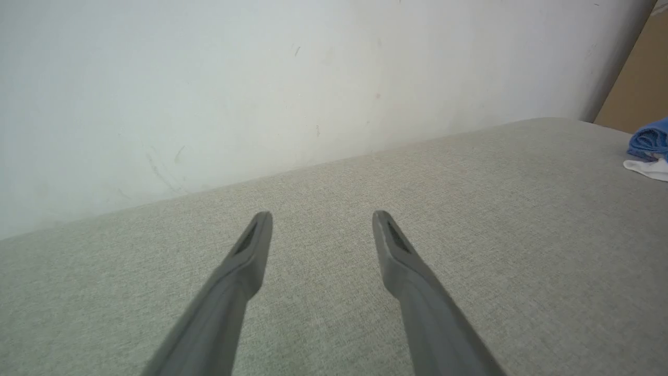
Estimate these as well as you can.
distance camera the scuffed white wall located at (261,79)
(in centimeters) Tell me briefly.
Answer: The camera is 38.5 cm from the scuffed white wall located at (261,79).
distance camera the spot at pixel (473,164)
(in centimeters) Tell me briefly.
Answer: The camera is 30.1 cm from the spot at pixel (473,164).
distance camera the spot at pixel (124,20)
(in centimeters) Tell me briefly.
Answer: The camera is 29.0 cm from the spot at pixel (124,20).
